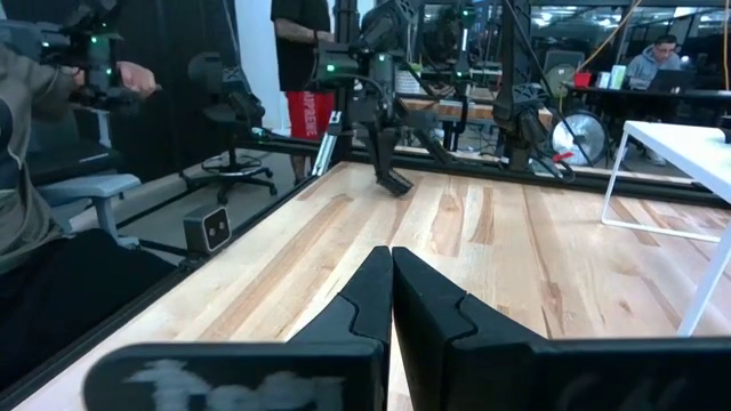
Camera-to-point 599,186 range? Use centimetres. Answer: Looks like 70.5 cm.
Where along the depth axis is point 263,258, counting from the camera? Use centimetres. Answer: Around 43.6 cm.
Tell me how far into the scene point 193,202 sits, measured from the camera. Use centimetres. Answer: Point 193,202 sits about 303.4 cm away.
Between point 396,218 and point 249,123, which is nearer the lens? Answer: Point 396,218, by the look of it.
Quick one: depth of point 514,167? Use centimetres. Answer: 73.6 cm or so.
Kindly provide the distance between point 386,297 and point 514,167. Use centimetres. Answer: Looks like 73.1 cm.
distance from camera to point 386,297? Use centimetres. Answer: Approximately 7.3 cm.
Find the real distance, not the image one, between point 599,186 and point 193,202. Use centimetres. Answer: My estimate is 298.1 cm.
